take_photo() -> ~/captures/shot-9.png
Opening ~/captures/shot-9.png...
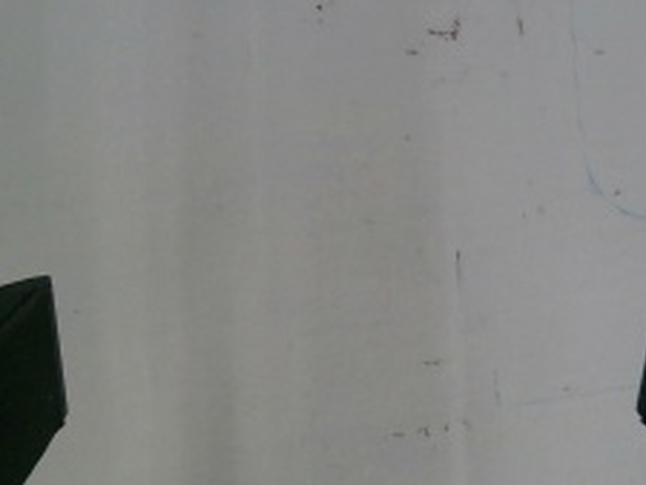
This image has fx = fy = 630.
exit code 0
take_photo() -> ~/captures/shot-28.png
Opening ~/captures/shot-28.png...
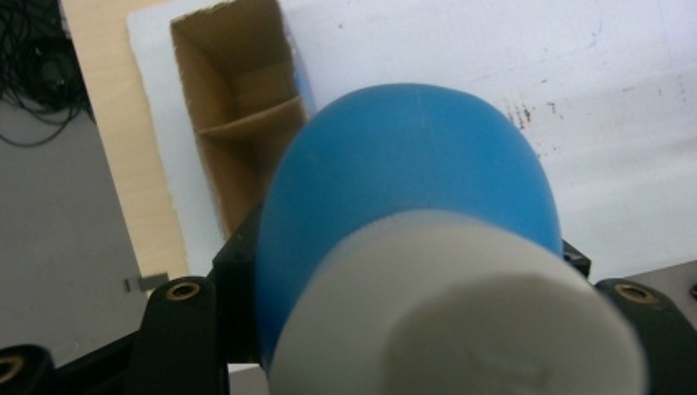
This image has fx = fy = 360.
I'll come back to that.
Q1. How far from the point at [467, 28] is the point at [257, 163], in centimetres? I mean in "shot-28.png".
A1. ~32.0 centimeters

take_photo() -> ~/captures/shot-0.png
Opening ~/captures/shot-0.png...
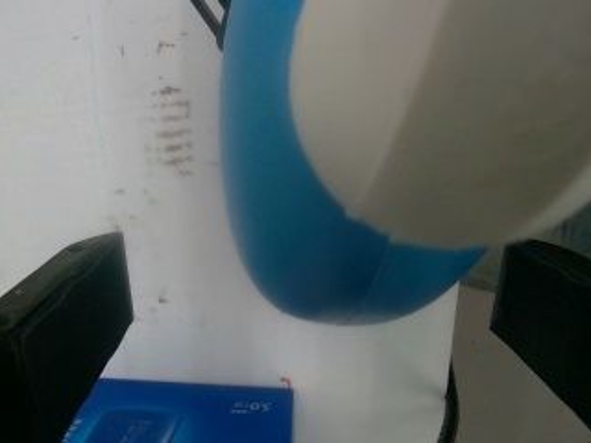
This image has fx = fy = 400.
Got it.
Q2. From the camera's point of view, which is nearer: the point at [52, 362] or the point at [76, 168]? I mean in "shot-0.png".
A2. Closer: the point at [52, 362]

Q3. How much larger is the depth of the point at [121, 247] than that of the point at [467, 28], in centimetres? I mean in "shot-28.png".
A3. Estimated 72.1 centimeters.

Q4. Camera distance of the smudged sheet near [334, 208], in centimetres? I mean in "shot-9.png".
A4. 24.6 centimeters.

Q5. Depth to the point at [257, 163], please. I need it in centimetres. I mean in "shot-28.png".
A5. 46.0 centimeters.

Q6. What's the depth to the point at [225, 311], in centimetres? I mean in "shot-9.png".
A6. Around 23.3 centimeters.

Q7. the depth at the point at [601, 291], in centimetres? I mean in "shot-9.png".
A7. Depth: 27.3 centimeters.

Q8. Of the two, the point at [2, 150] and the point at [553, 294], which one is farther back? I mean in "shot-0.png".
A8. The point at [2, 150] lies farther out.

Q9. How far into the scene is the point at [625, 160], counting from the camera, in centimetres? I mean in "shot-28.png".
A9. It's 45.7 centimeters away.

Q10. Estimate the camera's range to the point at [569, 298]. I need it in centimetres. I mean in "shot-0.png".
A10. 7.5 centimeters.

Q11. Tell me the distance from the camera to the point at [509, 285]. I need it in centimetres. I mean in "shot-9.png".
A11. 26.3 centimeters from the camera.

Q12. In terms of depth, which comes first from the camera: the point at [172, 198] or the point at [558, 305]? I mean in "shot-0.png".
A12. The closer one is the point at [558, 305].

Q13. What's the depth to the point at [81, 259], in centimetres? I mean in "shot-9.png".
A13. Somewhere near 22.1 centimeters.

